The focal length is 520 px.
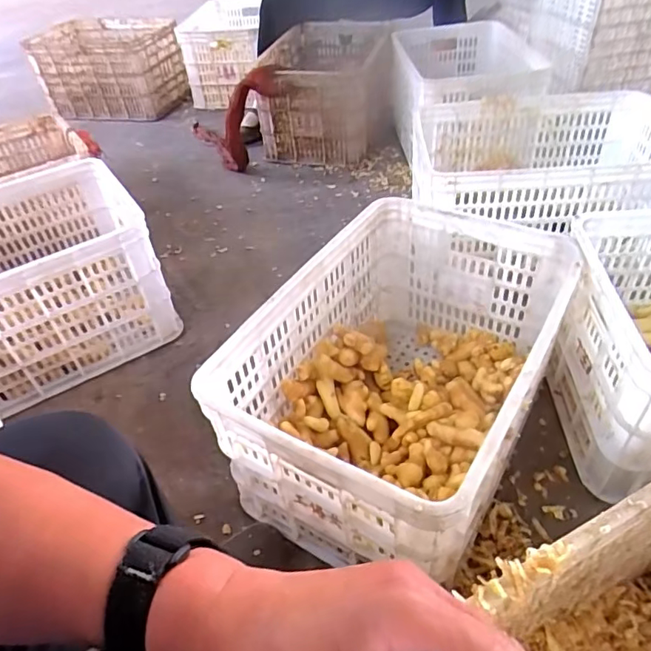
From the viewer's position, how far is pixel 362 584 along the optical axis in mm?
197

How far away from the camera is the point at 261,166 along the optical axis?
1701mm

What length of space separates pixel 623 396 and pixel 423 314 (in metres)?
0.441

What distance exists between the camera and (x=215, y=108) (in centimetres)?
206.5

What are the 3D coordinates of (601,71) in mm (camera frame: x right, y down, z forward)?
(839, -772, 1573)

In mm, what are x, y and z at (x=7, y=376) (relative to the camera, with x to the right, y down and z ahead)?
(-586, 93, 954)

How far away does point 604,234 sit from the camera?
0.824 metres

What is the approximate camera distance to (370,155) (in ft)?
5.524

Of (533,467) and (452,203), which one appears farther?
(452,203)

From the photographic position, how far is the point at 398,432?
0.806 metres

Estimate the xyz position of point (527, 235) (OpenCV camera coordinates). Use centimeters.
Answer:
(31.9, -14.2, 82.0)

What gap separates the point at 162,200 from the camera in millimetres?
1646

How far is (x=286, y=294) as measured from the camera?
2.483ft

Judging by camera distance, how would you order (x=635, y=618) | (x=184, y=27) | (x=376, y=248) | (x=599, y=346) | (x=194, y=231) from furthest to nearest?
(x=184, y=27)
(x=194, y=231)
(x=376, y=248)
(x=599, y=346)
(x=635, y=618)

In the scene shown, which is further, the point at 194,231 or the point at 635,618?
the point at 194,231

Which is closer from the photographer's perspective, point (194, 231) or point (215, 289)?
point (215, 289)

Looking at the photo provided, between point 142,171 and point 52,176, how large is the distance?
0.577 m

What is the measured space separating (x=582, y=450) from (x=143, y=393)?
0.790m

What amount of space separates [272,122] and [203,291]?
70.3 centimetres

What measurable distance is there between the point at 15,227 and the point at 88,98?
1.157 m

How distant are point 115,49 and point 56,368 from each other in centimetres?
138.8

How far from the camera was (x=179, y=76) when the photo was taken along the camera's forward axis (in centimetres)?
202.1

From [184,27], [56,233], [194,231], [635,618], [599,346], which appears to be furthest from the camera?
[184,27]
